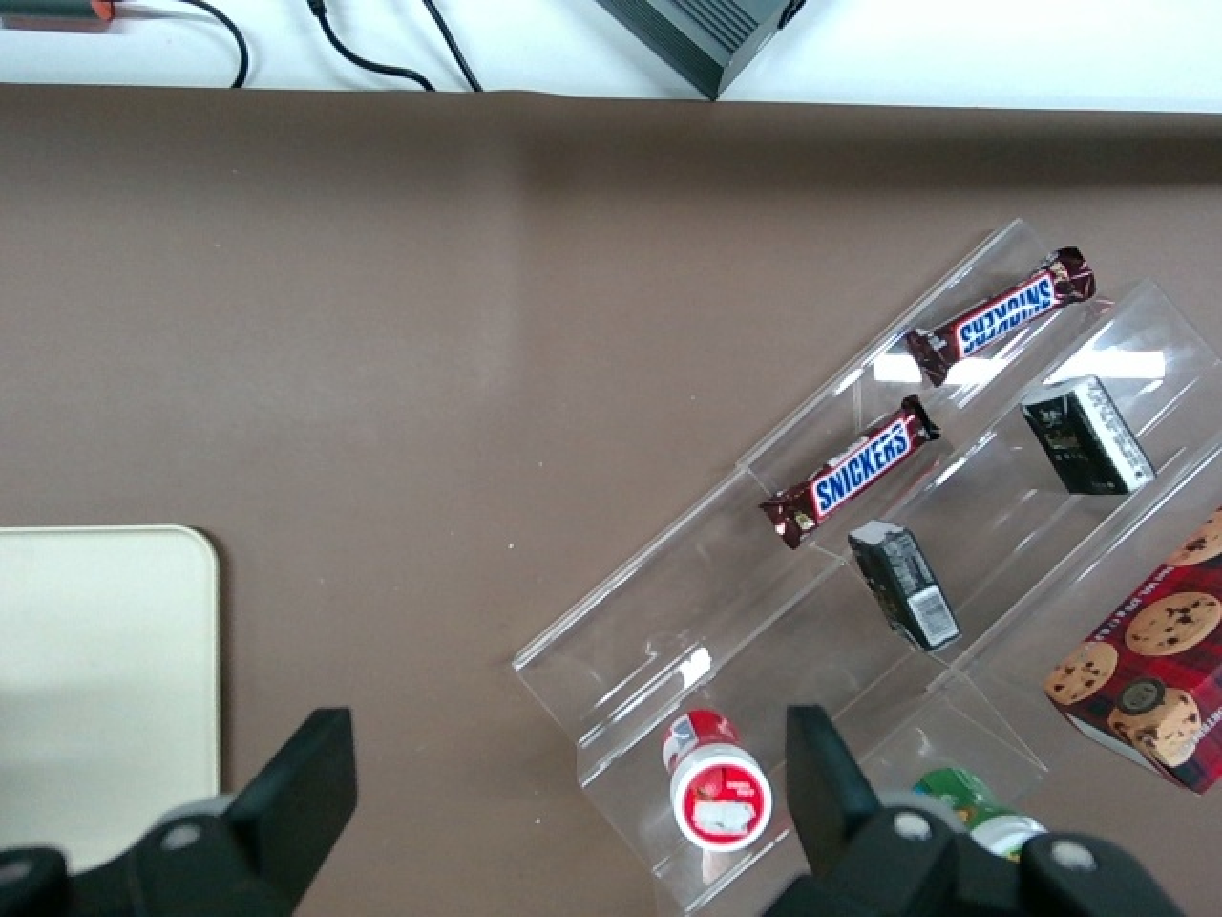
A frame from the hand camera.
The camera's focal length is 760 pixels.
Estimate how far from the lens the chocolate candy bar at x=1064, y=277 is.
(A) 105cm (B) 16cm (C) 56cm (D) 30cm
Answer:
(C) 56cm
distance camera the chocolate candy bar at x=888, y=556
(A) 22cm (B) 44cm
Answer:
(B) 44cm
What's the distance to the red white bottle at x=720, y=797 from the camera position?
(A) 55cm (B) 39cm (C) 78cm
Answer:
(B) 39cm
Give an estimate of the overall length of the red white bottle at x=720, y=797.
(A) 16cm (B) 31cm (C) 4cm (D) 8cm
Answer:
(D) 8cm
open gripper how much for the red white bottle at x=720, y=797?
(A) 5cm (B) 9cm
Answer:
(A) 5cm
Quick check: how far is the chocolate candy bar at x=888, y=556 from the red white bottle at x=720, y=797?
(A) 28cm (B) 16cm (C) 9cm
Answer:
(B) 16cm
